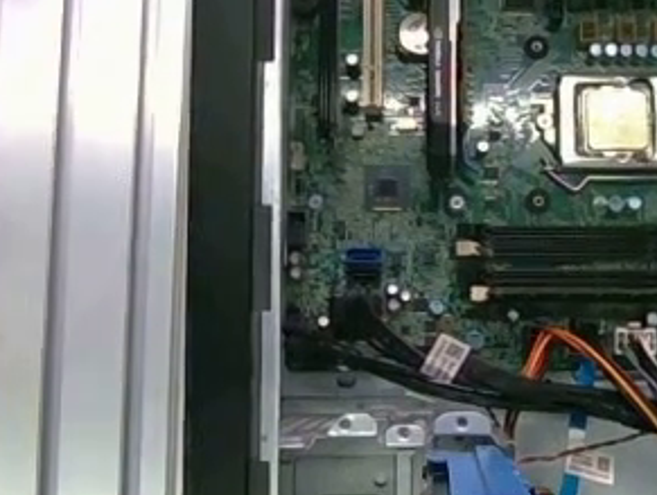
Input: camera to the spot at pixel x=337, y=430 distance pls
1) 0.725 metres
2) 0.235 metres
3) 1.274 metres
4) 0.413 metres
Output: 4) 0.413 metres
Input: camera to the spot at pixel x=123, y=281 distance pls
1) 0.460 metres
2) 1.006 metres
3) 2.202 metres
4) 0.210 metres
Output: 1) 0.460 metres
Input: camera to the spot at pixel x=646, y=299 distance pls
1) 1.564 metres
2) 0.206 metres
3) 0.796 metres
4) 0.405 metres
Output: 4) 0.405 metres
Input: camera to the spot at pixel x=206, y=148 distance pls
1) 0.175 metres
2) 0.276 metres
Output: 2) 0.276 metres
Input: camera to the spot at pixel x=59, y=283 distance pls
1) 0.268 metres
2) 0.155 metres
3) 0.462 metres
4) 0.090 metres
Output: 3) 0.462 metres
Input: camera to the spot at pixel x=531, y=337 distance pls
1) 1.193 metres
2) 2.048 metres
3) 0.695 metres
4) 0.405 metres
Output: 4) 0.405 metres
